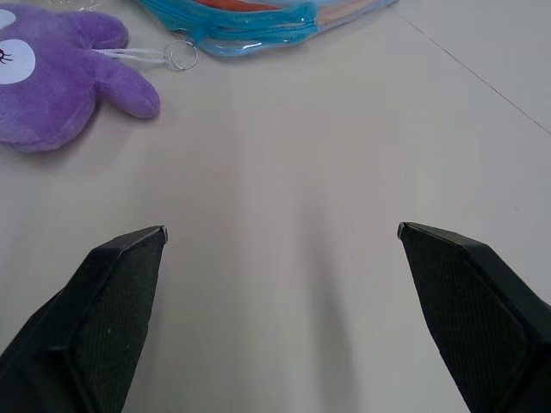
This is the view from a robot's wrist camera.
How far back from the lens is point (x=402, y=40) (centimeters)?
That's 26.4cm.

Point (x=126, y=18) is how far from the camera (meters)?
It's roughly 0.245m from the lens.

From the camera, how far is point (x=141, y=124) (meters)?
Its depth is about 0.202m.

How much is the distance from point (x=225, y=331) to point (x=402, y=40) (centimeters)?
25.0cm

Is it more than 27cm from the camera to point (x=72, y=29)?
no

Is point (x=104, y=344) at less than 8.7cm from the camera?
yes

